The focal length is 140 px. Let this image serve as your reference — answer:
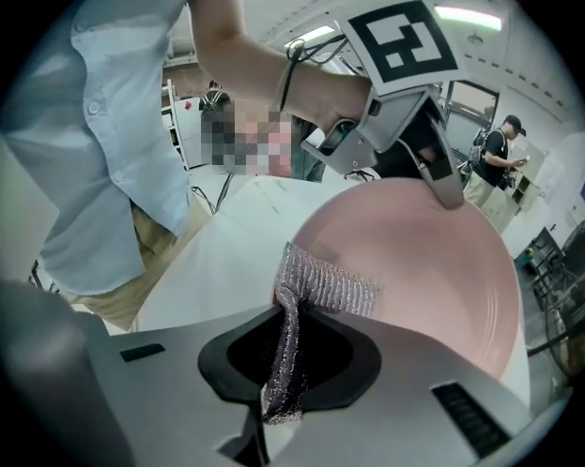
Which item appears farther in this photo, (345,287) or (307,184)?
(307,184)

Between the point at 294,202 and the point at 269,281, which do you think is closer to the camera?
the point at 269,281

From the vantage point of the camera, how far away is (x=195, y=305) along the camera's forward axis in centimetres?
12.4

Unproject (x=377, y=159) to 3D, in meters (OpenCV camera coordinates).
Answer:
(0.080, -0.071, 0.114)

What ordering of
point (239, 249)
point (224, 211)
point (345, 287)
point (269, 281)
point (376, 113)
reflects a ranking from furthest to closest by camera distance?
point (224, 211) > point (239, 249) > point (269, 281) > point (345, 287) > point (376, 113)

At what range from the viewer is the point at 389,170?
130 mm

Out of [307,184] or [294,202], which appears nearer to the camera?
[294,202]

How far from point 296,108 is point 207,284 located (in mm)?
216

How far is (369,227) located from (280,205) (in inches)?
6.61

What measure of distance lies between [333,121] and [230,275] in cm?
19.8

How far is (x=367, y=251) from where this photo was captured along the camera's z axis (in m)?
0.129

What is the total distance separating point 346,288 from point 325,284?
0.019 m

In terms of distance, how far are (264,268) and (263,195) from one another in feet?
0.564

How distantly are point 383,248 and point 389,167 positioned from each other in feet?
0.286

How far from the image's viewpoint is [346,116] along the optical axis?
10.3cm

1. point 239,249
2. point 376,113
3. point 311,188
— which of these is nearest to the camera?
point 376,113

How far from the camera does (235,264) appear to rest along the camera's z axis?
16.4 centimetres

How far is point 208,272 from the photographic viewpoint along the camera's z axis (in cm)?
15.4

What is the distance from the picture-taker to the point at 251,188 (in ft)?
0.986

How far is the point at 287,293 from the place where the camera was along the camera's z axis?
4.11 inches

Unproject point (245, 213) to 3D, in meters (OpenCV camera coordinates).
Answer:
(-0.081, -0.035, 0.238)

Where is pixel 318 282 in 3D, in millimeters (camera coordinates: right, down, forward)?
(21, 40, 109)

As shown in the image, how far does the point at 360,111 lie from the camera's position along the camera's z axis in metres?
0.092
